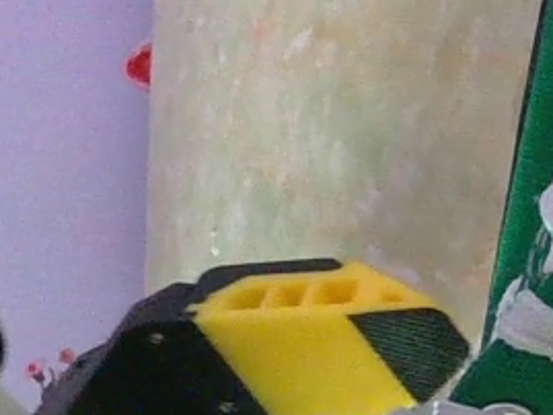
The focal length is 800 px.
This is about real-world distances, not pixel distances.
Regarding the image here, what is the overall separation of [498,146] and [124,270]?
0.53 metres

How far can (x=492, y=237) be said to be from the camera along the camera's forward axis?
0.674 feet

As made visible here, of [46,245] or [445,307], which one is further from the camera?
[46,245]

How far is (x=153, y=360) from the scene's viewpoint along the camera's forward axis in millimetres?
202

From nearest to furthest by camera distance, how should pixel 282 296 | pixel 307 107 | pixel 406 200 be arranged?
pixel 282 296 → pixel 406 200 → pixel 307 107

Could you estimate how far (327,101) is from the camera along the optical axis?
0.987ft

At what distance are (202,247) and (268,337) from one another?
280 millimetres

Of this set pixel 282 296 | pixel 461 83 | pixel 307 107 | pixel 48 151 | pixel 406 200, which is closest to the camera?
pixel 282 296

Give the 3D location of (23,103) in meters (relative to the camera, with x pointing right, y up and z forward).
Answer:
(-0.206, 0.085, 0.655)

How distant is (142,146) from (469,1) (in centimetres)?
50.5

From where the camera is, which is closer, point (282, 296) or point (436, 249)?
point (282, 296)

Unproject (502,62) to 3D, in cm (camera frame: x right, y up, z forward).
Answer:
(5.7, 3.7, 20.0)

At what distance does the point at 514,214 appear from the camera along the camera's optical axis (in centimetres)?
15.2

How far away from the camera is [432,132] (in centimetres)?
23.2

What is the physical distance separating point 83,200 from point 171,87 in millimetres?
184

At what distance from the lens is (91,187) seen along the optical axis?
679mm

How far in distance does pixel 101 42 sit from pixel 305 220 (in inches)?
16.04

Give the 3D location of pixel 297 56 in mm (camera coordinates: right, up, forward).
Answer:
(9, 63, 330)

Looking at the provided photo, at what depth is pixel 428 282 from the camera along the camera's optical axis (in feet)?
0.77

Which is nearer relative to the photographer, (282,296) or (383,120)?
(282,296)

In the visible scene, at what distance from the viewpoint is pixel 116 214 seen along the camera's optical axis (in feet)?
2.26

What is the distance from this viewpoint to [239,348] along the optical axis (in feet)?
0.64

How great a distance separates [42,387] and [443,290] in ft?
1.75
